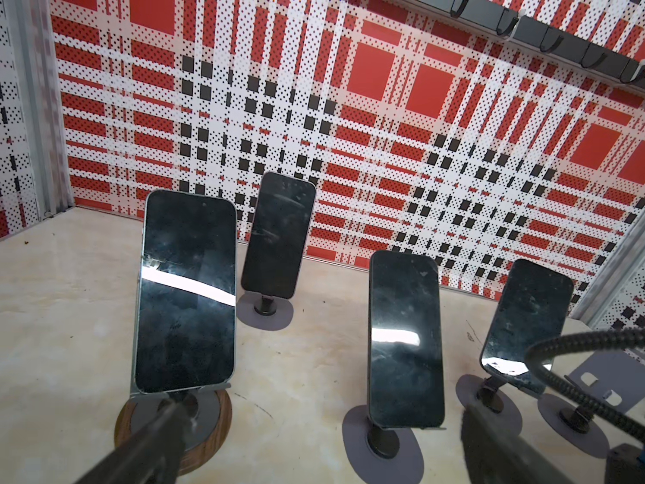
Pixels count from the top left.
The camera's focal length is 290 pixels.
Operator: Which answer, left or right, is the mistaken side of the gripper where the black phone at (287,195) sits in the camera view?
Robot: Right
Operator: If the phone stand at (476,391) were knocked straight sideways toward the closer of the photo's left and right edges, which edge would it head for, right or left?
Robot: Right
